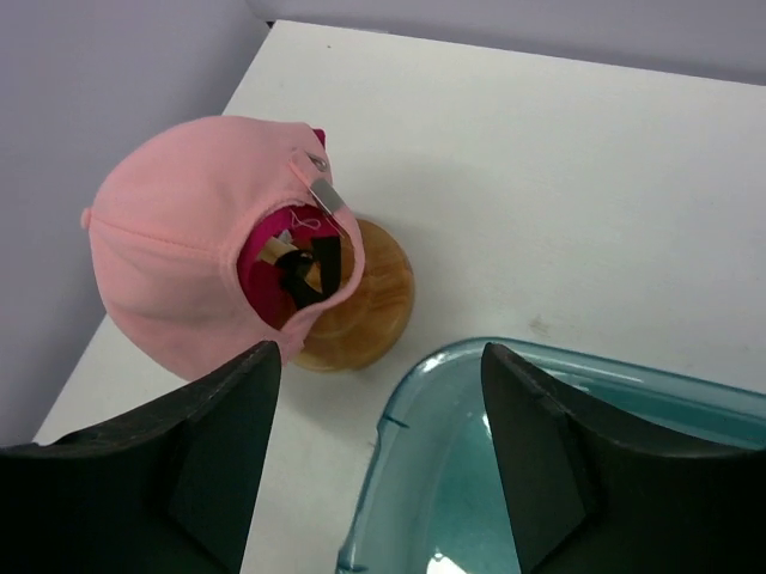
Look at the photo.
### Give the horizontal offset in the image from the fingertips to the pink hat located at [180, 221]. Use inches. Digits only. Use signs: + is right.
-4.0

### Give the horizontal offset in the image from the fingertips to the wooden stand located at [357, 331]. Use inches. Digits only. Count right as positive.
-0.7

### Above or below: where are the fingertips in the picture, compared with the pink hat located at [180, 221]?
below

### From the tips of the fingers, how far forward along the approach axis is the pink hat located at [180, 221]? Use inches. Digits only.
4.0

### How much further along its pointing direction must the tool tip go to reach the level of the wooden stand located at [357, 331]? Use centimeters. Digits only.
16.2

